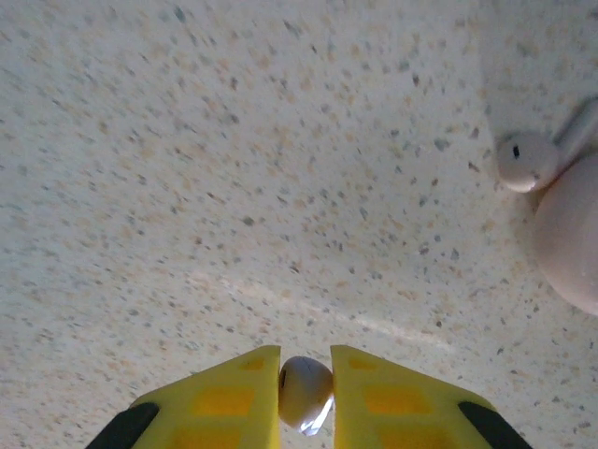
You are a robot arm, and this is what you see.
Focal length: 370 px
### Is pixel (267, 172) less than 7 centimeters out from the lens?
no

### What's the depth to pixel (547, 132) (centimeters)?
roughly 10.6 centimeters

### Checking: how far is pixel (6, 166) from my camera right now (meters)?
roughly 0.158 meters

